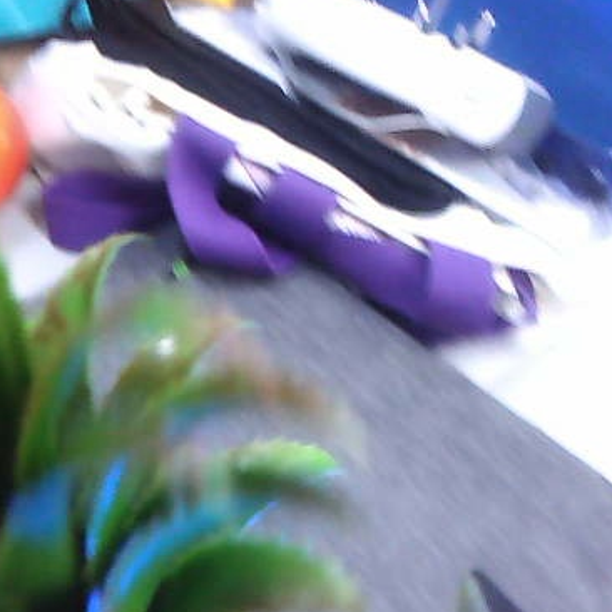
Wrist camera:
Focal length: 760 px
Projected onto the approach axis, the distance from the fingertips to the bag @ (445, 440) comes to 19.5 cm.
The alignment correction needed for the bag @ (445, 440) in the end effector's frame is 9.7 cm to the right and 14.7 cm down.
